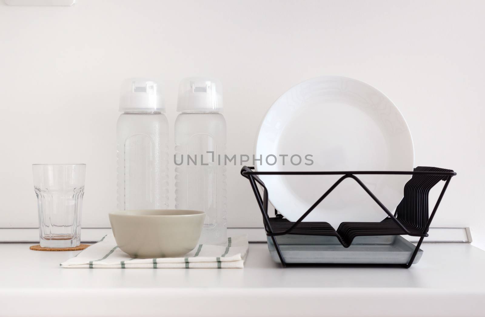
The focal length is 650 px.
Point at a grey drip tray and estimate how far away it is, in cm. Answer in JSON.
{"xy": [342, 253], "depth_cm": 94.5}
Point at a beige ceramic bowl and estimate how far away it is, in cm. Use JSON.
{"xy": [156, 232], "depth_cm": 94.8}
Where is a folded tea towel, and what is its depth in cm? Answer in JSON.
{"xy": [188, 261], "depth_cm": 94.8}
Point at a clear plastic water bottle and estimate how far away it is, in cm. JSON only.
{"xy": [202, 154], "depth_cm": 113.4}
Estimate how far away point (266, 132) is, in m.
1.099
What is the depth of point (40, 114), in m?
1.241
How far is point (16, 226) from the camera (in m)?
1.232
